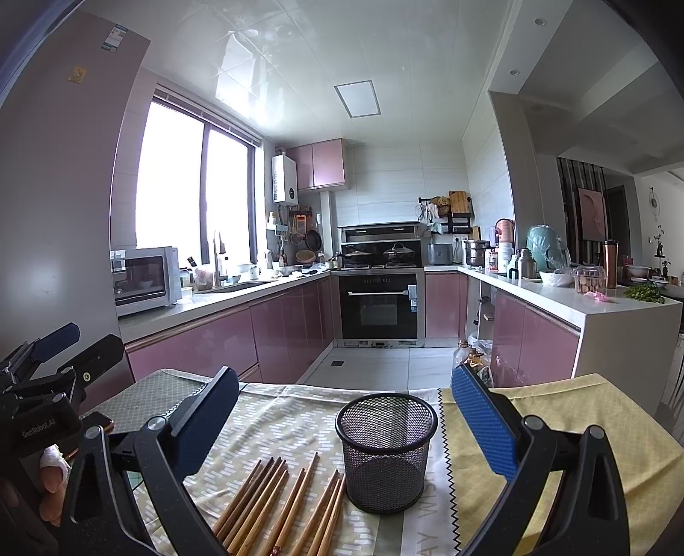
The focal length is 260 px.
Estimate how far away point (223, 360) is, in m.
1.05
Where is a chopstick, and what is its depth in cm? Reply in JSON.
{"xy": [238, 497], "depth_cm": 20.3}
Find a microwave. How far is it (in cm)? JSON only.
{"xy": [145, 276], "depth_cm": 83.4}
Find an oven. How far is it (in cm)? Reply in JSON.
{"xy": [381, 309], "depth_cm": 254.7}
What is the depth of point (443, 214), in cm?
268.1
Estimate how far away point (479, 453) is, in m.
0.24
